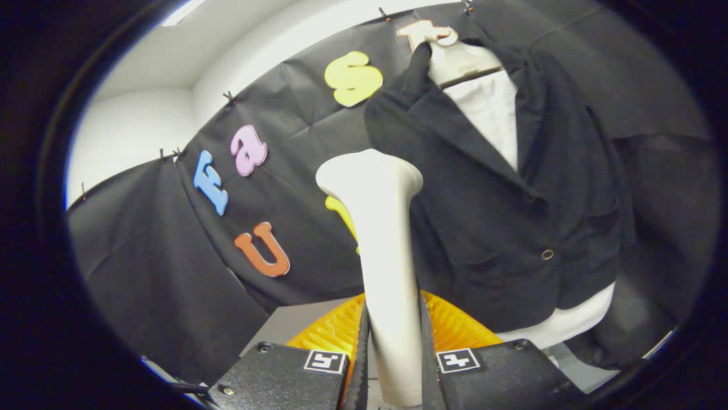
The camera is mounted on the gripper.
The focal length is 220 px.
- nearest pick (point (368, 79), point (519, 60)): point (519, 60)
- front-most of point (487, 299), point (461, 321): point (461, 321)
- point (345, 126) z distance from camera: 68.5 cm
